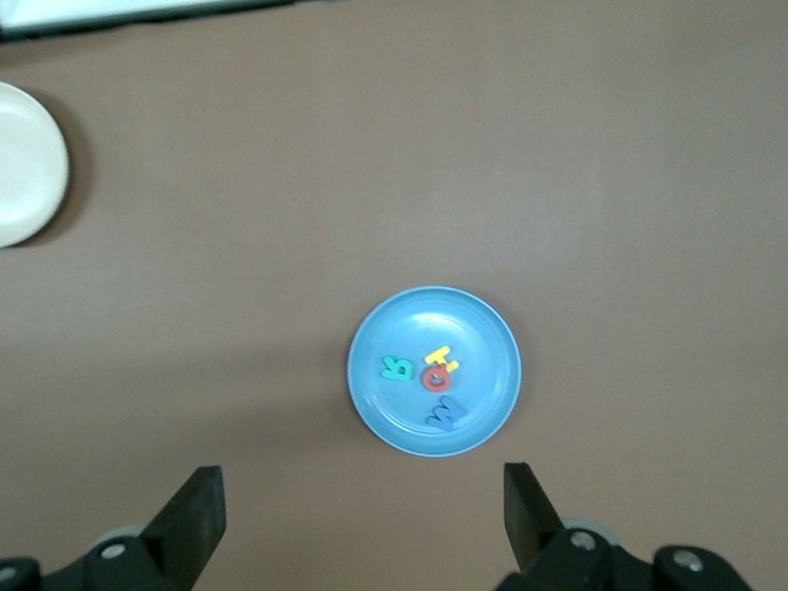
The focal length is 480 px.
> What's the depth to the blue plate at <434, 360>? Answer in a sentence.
The depth of the blue plate at <434, 360> is 56 centimeters.
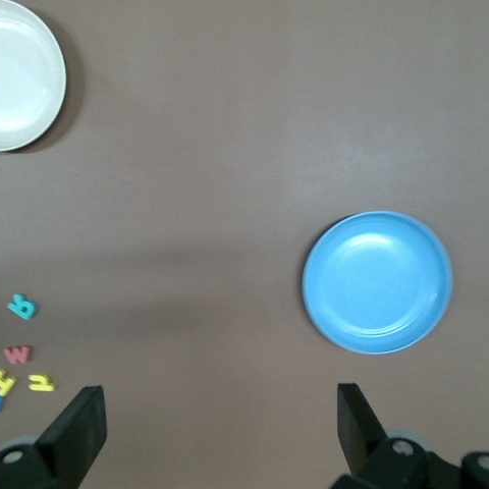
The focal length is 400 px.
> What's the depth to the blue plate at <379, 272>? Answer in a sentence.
The depth of the blue plate at <379, 272> is 55 centimeters.
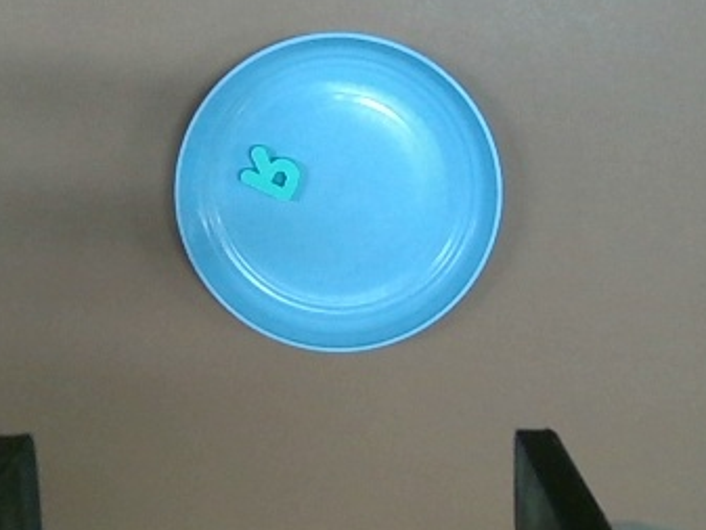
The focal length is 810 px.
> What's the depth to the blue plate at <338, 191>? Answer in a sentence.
The depth of the blue plate at <338, 191> is 51 centimeters.
